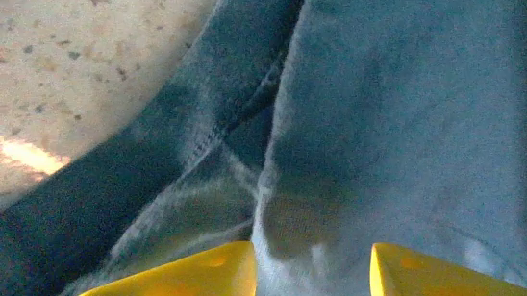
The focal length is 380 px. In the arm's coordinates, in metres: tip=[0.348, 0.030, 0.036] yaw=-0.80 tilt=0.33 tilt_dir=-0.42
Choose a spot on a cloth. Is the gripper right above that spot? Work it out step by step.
Cloth: pixel (396, 77)
Where the gripper would land: (298, 229)
Gap right in the image ≈ 0.028 m
Gap up in the image ≈ 0.041 m
Image right, in the arm's axes = (cos(yaw), sin(yaw)) = (cos(-0.80), sin(-0.80)) = (0.697, -0.717)
Image up, in the arm's axes = (-sin(yaw), cos(yaw)) = (0.717, 0.697)
Move = gap right × image right + gap up × image up = 0.028 × (0.697, -0.717) + 0.041 × (0.717, 0.697) = (0.049, 0.009) m
Goal = tip + move = (0.348, 0.030) + (0.049, 0.009) = (0.397, 0.039) m
Distance to move = √(0.049² + 0.009²) = 0.050 m
Lined up (within 0.02 m)? 0.050 ≥ 0.02, so no
